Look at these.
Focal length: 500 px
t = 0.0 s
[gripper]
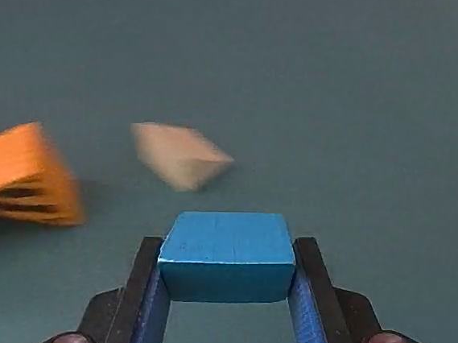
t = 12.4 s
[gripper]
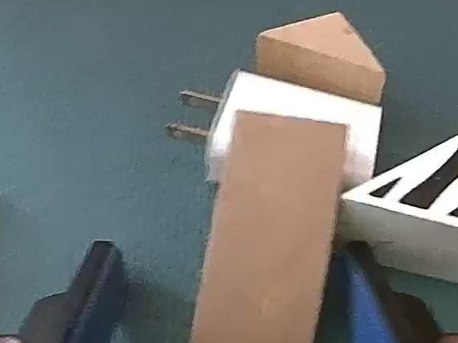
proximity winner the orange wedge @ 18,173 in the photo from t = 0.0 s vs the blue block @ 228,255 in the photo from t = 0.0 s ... The blue block.
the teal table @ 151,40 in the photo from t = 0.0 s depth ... 12 inches.
